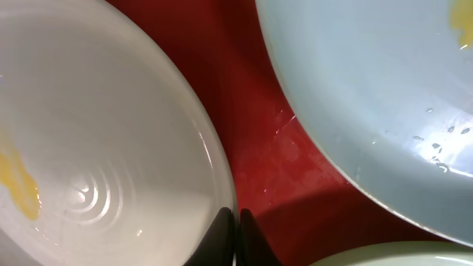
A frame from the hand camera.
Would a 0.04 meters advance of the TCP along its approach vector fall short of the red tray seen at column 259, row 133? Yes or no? No.
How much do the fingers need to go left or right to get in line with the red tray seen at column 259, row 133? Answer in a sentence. The side-to-side move that centers the gripper on the red tray seen at column 259, row 133 is 0.010 meters to the right.
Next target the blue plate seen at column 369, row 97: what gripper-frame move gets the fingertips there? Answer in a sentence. Your fingertips get to the blue plate seen at column 369, row 97 if you move the hand 0.047 meters to the right, 0.048 meters up and 0.008 meters forward.
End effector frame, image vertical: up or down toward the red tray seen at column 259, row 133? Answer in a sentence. To line up on the red tray seen at column 259, row 133, the camera view shows the gripper should go up.
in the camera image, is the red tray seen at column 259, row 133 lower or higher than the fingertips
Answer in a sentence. In the camera image, the red tray seen at column 259, row 133 appears higher than the fingertips.
